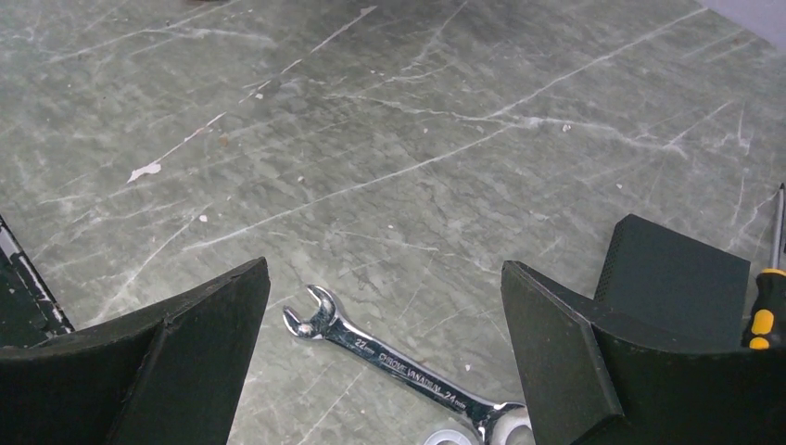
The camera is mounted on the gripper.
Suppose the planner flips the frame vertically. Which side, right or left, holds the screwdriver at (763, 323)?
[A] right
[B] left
A

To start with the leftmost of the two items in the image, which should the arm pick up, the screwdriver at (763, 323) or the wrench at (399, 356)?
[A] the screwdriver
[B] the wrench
B

